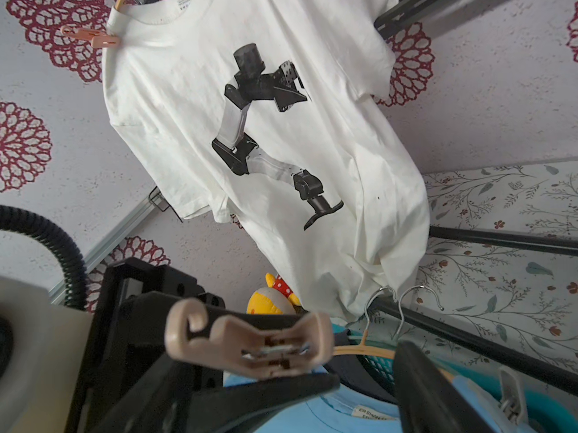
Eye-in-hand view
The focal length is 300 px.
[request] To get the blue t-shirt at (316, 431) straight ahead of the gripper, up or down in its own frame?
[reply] down
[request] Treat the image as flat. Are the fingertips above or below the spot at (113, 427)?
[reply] above
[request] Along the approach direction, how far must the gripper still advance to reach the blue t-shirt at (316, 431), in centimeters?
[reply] approximately 11 centimeters
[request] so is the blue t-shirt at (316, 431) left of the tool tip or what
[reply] no
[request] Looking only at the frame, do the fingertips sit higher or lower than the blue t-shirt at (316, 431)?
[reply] higher
